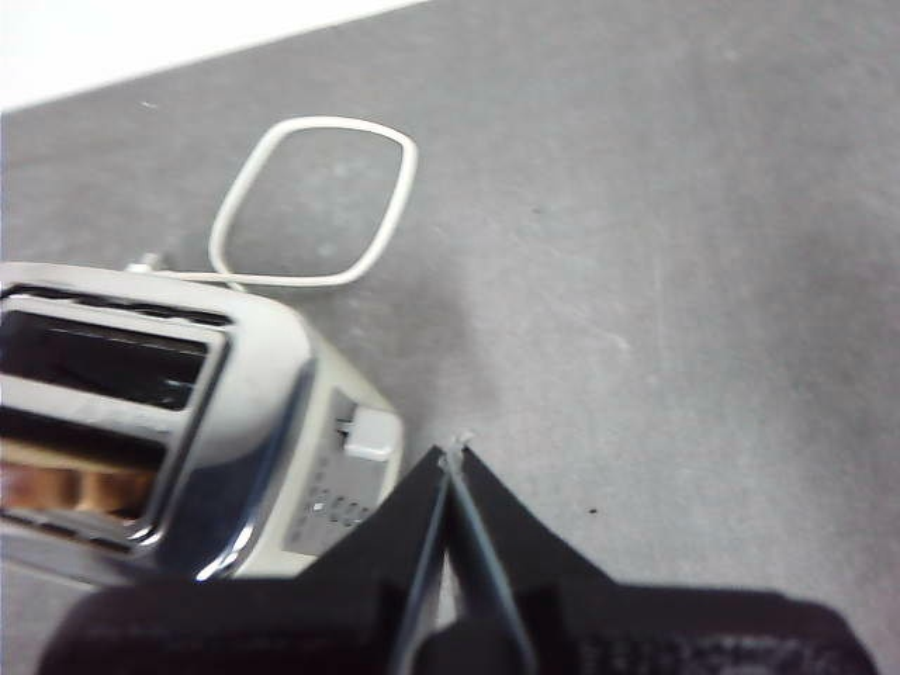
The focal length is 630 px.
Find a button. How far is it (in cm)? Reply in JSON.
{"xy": [369, 433], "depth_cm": 33.6}
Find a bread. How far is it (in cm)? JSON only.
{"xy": [71, 490], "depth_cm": 27.8}
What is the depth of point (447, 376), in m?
0.49
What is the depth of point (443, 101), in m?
0.60
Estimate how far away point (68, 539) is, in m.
0.29
